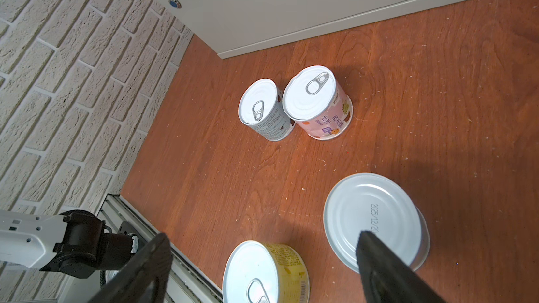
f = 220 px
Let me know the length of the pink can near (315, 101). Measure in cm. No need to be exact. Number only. 9
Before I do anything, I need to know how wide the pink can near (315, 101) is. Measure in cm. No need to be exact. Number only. 7
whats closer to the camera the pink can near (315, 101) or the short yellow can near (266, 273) short yellow can
